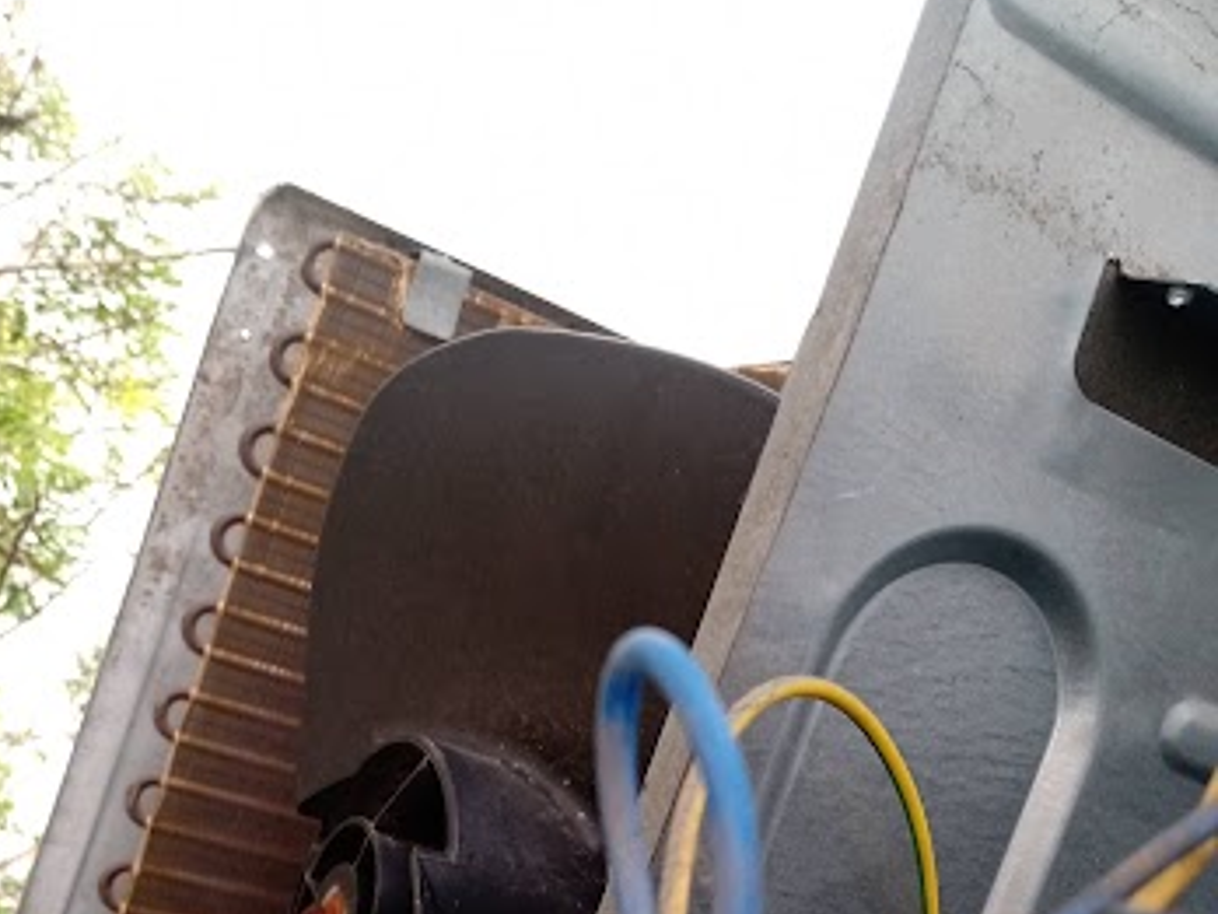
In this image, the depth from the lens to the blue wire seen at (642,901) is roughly forty-four centimetres.
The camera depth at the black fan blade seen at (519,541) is seventy-five centimetres.
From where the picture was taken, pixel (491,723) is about seventy-six centimetres away.
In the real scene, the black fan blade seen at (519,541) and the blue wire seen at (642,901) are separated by thirty-three centimetres, point to point.
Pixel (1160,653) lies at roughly sixty-three centimetres from the camera.
